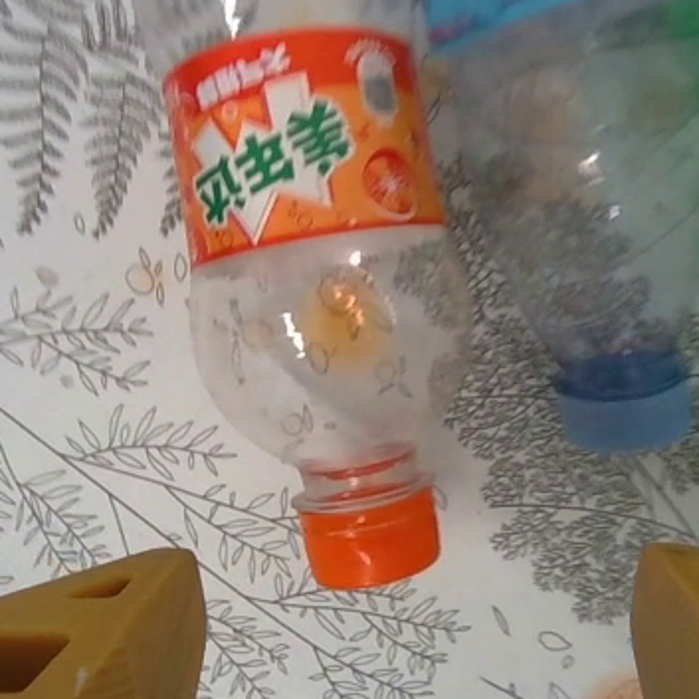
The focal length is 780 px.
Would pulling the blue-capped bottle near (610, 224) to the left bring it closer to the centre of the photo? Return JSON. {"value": "yes"}
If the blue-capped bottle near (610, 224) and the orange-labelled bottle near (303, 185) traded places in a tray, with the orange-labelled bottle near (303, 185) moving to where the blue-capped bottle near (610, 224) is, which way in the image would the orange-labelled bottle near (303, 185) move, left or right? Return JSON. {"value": "right"}
